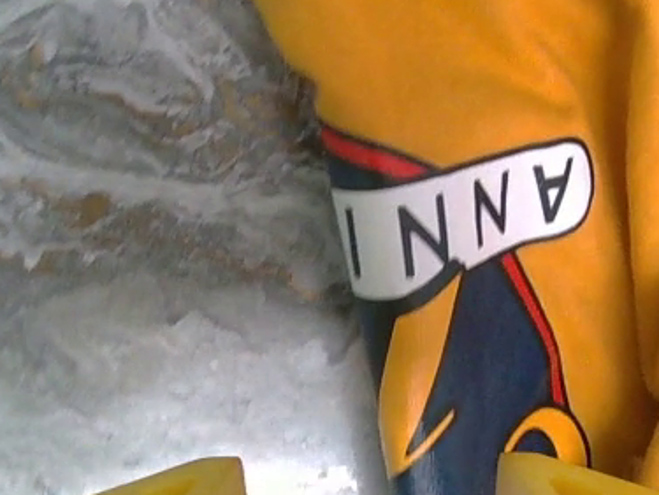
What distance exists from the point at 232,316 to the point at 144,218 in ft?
0.076

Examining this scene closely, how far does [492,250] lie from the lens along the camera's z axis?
119 millimetres

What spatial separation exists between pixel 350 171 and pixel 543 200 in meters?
0.037

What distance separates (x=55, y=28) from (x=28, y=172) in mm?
23

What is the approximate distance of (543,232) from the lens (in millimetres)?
124

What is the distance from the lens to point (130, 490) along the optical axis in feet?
0.264

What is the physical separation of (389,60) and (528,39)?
1.02 inches

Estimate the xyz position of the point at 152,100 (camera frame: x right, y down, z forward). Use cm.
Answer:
(-2.9, -2.4, 11.3)

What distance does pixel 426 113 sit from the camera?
11.1cm

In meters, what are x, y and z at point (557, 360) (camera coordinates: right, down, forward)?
(0.044, 0.022, 0.132)

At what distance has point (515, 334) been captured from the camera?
125mm

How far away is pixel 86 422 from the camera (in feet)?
0.392

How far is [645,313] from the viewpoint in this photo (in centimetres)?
13.5

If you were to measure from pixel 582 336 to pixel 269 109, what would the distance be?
0.075m

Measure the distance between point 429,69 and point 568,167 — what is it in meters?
0.033

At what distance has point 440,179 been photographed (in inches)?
4.42

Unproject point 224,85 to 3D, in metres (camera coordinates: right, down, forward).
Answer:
(-0.018, -0.027, 0.115)

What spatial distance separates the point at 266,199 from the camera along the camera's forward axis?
0.397 ft
